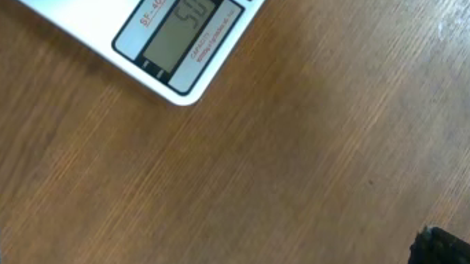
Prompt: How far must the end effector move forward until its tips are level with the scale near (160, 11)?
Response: 0.196 m

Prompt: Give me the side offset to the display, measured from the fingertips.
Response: 0.011 m left

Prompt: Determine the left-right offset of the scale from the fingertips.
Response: 0.031 m left

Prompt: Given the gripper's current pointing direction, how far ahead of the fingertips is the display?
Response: 0.200 m

